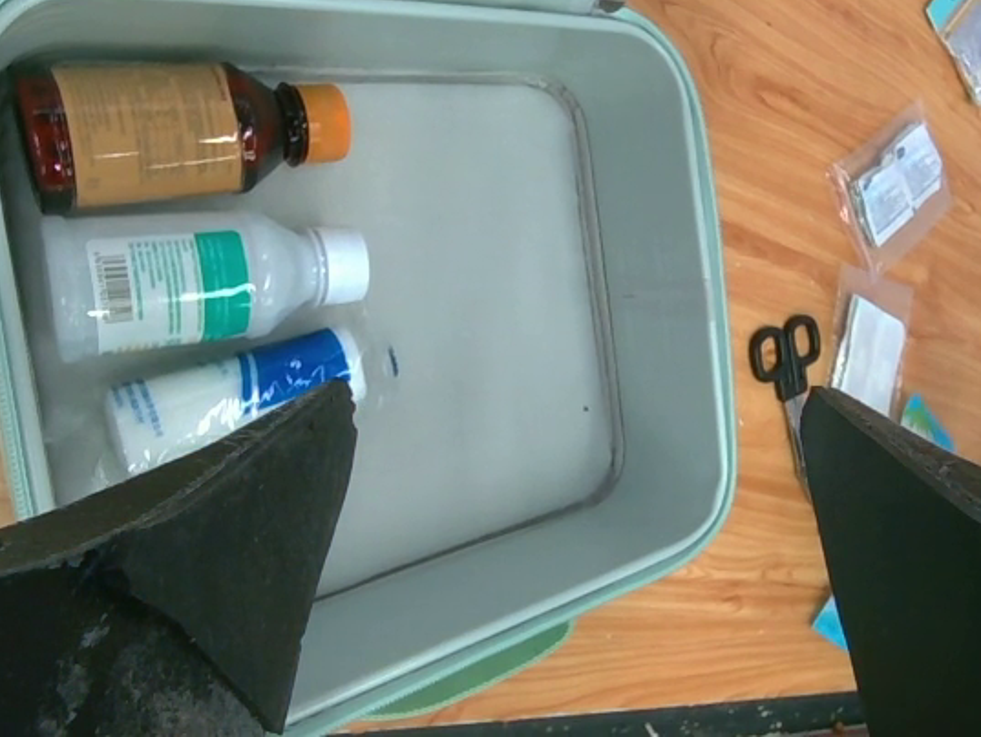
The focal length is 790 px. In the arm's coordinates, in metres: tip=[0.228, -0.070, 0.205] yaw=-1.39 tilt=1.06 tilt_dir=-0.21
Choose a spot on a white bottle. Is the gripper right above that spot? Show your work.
White bottle: at (174, 278)
Spot straight below the gripper: (288, 366)
Offset right in the image ≈ -0.050 m
Offset up in the image ≈ 0.028 m
Image right, in the arm's axes = (cos(yaw), sin(yaw)) = (cos(-1.39), sin(-1.39)) = (0.180, -0.984)
Image up, in the arm's axes = (-sin(yaw), cos(yaw)) = (0.984, 0.180)
Move = offset right × image right + offset up × image up = -0.050 × (0.180, -0.984) + 0.028 × (0.984, 0.180) = (0.019, 0.054) m
New position = tip + move = (0.228, -0.070) + (0.019, 0.054) = (0.247, -0.016) m
Distance to move = √(0.019² + 0.054²) = 0.057 m
Lined up (within 0.02 m)? 0.057 ≥ 0.02, so no
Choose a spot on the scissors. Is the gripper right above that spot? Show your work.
Scissors: at (777, 357)
Spot straight below the gripper: (288, 366)
Offset right in the image ≈ 0.289 m
Offset up in the image ≈ 0.004 m
Image right, in the arm's axes = (cos(yaw), sin(yaw)) = (cos(-1.39), sin(-1.39)) = (0.180, -0.984)
Image up, in the arm's axes = (-sin(yaw), cos(yaw)) = (0.984, 0.180)
Move = offset right × image right + offset up × image up = 0.289 × (0.180, -0.984) + 0.004 × (0.984, 0.180) = (0.056, -0.284) m
New position = tip + move = (0.228, -0.070) + (0.056, -0.284) = (0.284, -0.354) m
Distance to move = √(0.056² + (-0.284)²) = 0.289 m
Lined up (within 0.02 m)? 0.289 ≥ 0.02, so no
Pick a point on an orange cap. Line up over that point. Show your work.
Orange cap: at (326, 105)
Spot straight below the gripper: (288, 366)
Offset right in the image ≈ -0.002 m
Offset up in the image ≈ 0.094 m
Image right, in the arm's axes = (cos(yaw), sin(yaw)) = (cos(-1.39), sin(-1.39)) = (0.180, -0.984)
Image up, in the arm's axes = (-sin(yaw), cos(yaw)) = (0.984, 0.180)
Move = offset right × image right + offset up × image up = -0.002 × (0.180, -0.984) + 0.094 × (0.984, 0.180) = (0.092, 0.019) m
New position = tip + move = (0.228, -0.070) + (0.092, 0.019) = (0.320, -0.051) m
Distance to move = √(0.092² + 0.019²) = 0.094 m
Lined up to begin with (within 0.02 m)? 0.094 ≥ 0.02, so no
